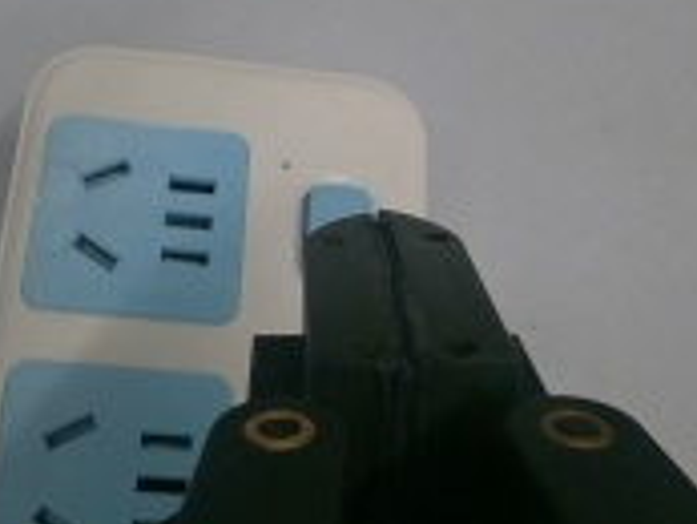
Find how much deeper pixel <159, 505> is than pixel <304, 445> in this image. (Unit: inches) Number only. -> 2.4
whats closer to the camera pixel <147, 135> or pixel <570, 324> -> pixel <147, 135>
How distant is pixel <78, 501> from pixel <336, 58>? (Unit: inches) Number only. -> 4.3
